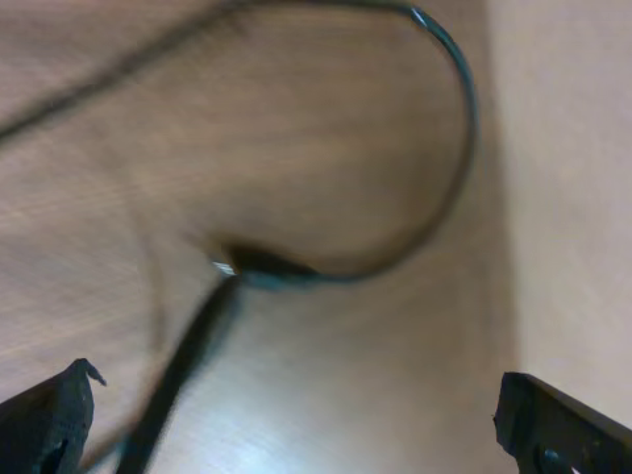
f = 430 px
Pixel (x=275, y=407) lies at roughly 221mm from the camera.
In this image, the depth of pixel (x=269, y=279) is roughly 211mm.
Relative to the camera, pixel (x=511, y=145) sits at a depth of 298mm.
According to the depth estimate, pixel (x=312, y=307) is 229mm from the camera.
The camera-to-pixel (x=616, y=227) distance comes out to 257mm.
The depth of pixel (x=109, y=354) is 169mm.
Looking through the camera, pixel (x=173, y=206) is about 179mm away.
